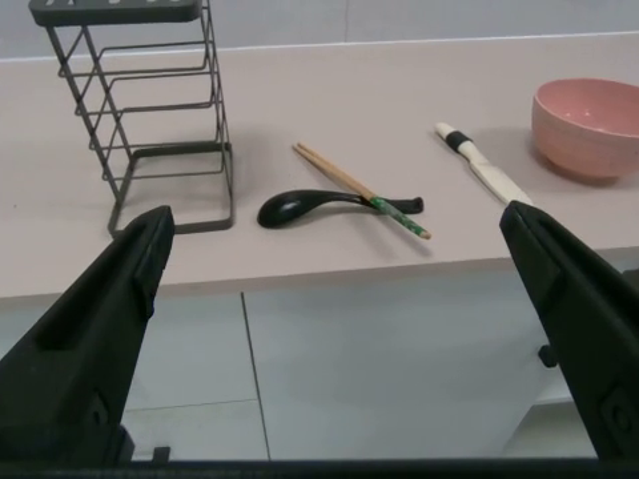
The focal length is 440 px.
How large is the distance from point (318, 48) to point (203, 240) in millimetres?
553

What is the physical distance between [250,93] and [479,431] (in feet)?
2.055

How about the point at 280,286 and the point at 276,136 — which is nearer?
the point at 280,286

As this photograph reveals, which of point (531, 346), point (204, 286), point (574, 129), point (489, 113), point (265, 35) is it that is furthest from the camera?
point (265, 35)

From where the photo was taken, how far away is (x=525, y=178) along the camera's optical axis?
18.94 inches

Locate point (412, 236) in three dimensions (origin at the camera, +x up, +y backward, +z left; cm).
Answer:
(0.3, -40.6, -8.5)

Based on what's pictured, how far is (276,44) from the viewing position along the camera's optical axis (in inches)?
32.03

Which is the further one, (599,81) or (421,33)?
(421,33)

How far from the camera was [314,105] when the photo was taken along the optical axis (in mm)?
625

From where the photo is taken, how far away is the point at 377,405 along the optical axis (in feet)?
1.859

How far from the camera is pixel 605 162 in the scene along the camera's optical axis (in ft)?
1.447

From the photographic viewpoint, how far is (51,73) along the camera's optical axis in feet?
2.339

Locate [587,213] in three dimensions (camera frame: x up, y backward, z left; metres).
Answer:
(0.026, -0.436, -0.266)

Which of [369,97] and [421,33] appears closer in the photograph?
[369,97]

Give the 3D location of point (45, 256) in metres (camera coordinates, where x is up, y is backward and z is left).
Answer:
(-0.015, -0.385, 0.247)

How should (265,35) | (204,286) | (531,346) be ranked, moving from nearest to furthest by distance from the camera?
(204,286) < (531,346) < (265,35)

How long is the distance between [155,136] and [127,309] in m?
0.506

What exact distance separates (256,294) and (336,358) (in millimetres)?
144

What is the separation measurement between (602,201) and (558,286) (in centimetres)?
42.5

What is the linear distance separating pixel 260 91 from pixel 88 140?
0.836 ft

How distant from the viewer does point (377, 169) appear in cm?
49.3

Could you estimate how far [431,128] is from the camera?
1.873ft

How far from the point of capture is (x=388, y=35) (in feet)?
2.723
